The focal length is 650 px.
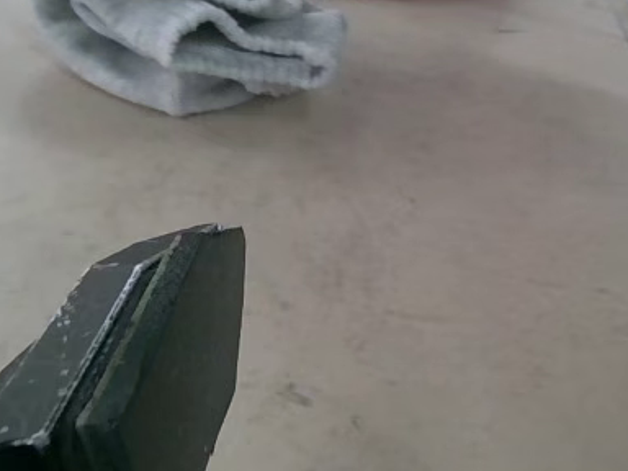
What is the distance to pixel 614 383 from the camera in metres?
0.174

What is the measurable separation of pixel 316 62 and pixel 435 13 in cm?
16.4

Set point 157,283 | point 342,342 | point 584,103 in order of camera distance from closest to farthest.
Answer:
point 157,283, point 342,342, point 584,103

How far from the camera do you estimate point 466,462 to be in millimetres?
153

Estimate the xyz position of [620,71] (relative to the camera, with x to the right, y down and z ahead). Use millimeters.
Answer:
(178, -96, 351)

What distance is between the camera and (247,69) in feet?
0.777

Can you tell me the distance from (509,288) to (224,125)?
12.3 cm

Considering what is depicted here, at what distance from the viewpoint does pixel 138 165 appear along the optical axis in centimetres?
22.3

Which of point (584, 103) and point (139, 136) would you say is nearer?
point (139, 136)

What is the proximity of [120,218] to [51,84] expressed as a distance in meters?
0.083

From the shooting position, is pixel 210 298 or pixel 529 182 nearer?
pixel 210 298

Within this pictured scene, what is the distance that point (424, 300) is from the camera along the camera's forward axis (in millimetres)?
192

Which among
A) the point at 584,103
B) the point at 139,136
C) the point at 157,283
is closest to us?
the point at 157,283

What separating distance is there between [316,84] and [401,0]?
0.550 ft

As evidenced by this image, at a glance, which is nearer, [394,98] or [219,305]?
[219,305]

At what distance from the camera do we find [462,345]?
0.591 feet

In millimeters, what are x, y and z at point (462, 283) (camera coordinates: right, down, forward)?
(47, 15, 199)

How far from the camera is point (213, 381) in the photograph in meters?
0.084

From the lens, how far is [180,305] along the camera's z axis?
74 mm

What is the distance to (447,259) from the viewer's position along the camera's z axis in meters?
0.207

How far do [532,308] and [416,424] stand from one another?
2.33 inches

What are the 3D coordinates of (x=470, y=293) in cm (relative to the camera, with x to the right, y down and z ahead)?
(4.8, 1.8, 19.6)

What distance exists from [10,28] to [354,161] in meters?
0.158
